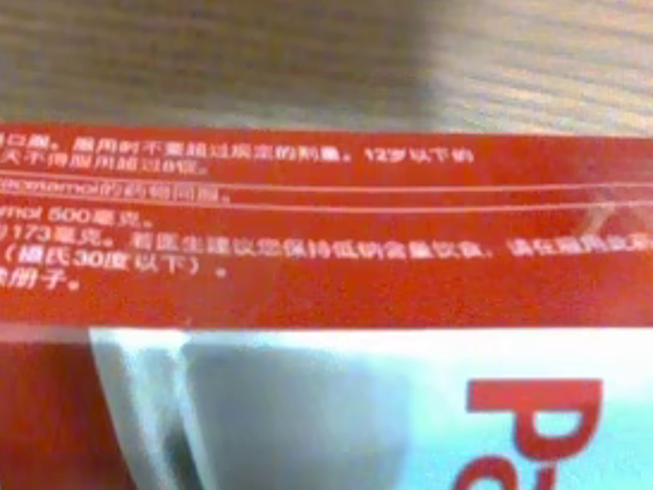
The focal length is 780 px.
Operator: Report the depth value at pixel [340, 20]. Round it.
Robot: ~0.13 meters
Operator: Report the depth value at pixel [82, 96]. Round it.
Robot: ~0.13 meters
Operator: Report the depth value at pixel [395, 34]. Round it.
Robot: ~0.13 meters
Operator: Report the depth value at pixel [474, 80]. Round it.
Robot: ~0.14 meters
